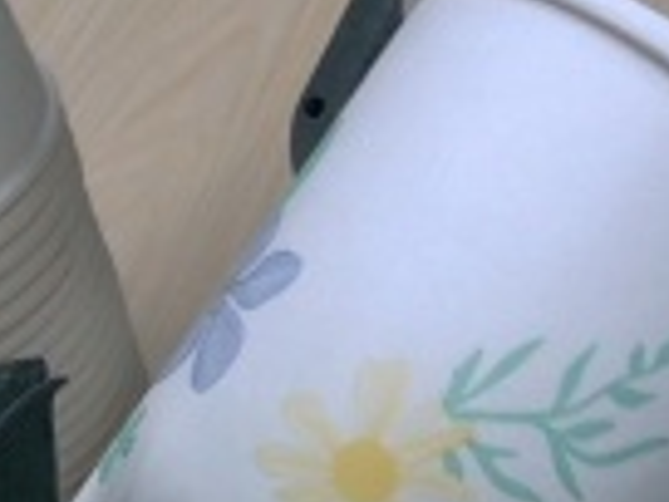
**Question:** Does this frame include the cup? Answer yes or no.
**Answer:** Yes

